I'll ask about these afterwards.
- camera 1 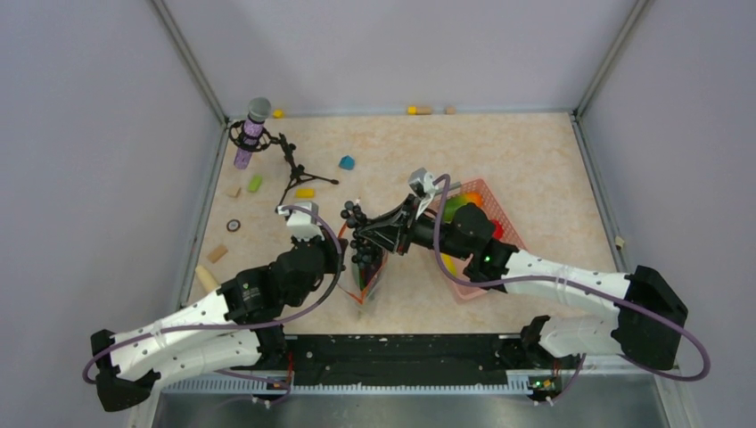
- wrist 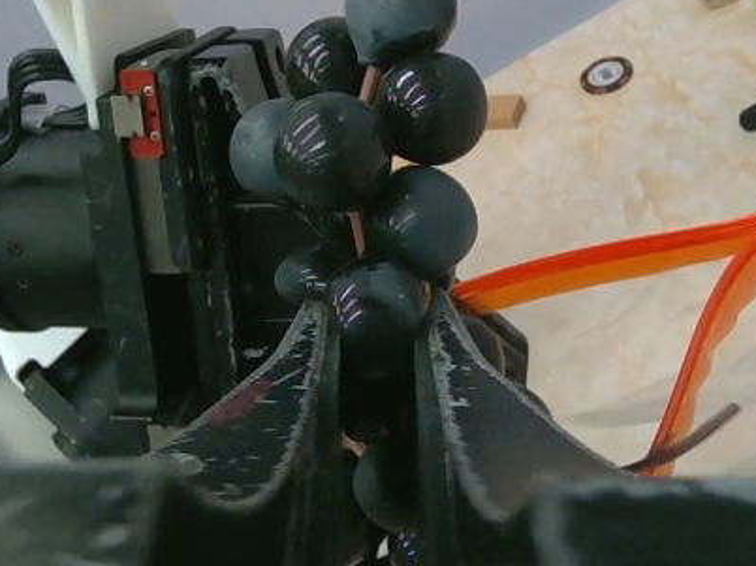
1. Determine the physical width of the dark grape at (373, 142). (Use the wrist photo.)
Approx. 1.9 centimeters.
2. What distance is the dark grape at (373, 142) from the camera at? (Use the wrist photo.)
Approx. 13.6 centimeters.
